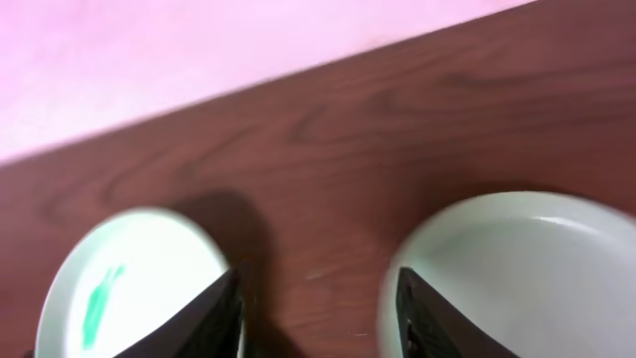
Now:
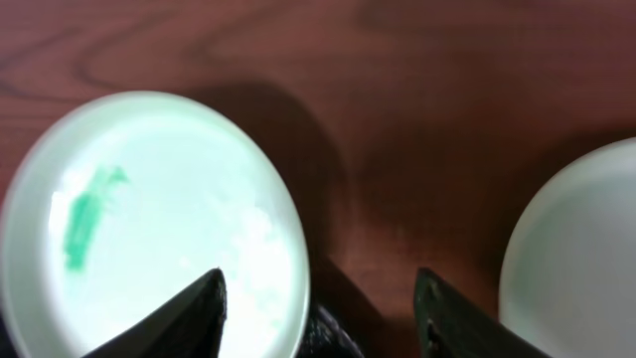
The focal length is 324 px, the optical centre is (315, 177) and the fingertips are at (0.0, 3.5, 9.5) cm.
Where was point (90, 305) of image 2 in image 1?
out of view
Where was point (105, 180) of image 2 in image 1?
[112, 276]
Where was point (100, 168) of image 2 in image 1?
[110, 269]
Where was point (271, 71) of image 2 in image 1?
[232, 181]
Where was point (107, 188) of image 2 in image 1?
[112, 282]
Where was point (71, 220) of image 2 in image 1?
[88, 308]
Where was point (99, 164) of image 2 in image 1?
[109, 266]
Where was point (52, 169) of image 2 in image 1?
[76, 272]
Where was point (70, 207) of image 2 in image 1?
[89, 298]
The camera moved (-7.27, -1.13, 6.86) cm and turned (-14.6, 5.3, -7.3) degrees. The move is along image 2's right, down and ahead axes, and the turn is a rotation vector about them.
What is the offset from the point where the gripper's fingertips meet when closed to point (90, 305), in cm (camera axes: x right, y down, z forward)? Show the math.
Same point in image 1: out of view, so can't triangulate
Depth by eye ~ 18.4 cm
Right of the camera ~ -12.9 cm
Down from the camera ~ 7.4 cm
From the fingertips = (right, down, depth) - fingertips = (-12.9, 7.4, 18.4) - (0.0, 3.5, 9.5) = (-12.9, 3.9, 8.9) cm
Between the fingers? no
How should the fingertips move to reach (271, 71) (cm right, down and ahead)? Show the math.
Same point in image 1: (232, 181)
Lens distortion: small
Without the rotation = (232, 181) rotated by (14.6, -5.3, 7.3) degrees = (201, 82)
Shift in x = 201 - 271 = -70 px
Pixels from centre = 201 - 315 = -114 px
Depth = (focal length * move right - pixels from centre * move ahead) / shift = (324 * (-7.27) - (-114) * 6.86) / (-70) = (-2355.48 - (-782.04)) / (-70) = -1573.44 / (-70) = 22.5 cm
Right of the camera = (x - centre x) * depth / focal length = (271 - 315) * 22.5 / 324 = -3.1 cm
Down from the camera = (y - centre y) * depth / focal length = (71 - 177) * 22.5 / 324 = -7.4 cm
From the fingertips = (right, down, depth) - fingertips = (-3.1, -7.4, 22.5) - (0.0, 3.5, 9.5) = (-3.1, -10.9, 13.0) cm
Between the fingers? no
